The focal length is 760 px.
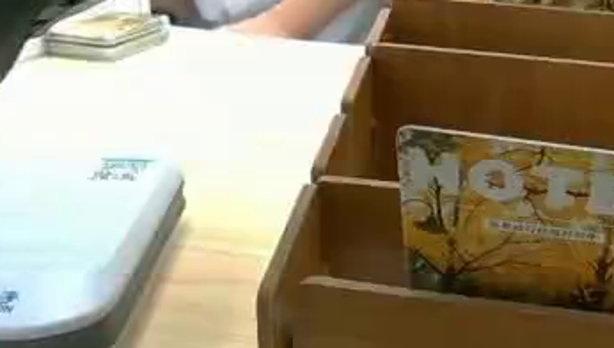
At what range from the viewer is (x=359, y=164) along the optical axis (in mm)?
209

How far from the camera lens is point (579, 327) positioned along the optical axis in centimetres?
13.9

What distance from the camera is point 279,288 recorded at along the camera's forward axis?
16.1 cm

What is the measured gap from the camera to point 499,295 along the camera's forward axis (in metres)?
0.155

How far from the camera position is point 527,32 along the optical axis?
0.712 feet

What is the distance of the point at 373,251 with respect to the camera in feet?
0.597

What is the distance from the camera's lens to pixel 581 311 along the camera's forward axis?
0.458 ft

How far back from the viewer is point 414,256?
0.155 m

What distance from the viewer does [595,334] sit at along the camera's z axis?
13.8 cm
